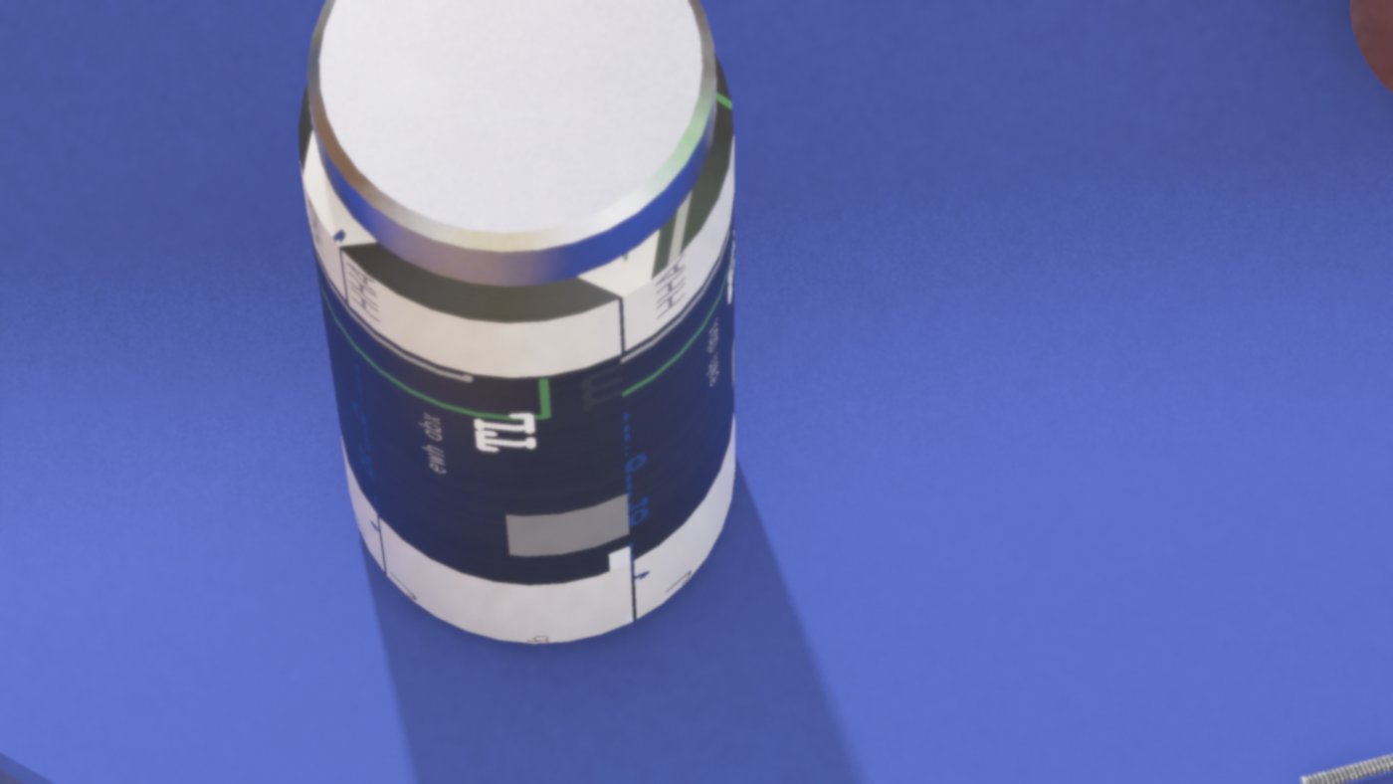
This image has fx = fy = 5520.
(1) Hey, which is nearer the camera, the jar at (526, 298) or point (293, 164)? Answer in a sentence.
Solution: Between the jar at (526, 298) and point (293, 164), the one more in the foreground is the jar at (526, 298).
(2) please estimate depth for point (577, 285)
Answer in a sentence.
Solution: The photo places point (577, 285) at a depth of 809 millimetres.
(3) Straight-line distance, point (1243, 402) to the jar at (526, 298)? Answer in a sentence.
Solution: The straight-line distance between point (1243, 402) and the jar at (526, 298) is 178 millimetres.
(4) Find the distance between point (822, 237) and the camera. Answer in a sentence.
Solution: In camera coordinates, point (822, 237) has a depth of 955 millimetres.
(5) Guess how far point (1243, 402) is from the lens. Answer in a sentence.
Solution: The distance from the camera to point (1243, 402) is 941 millimetres.
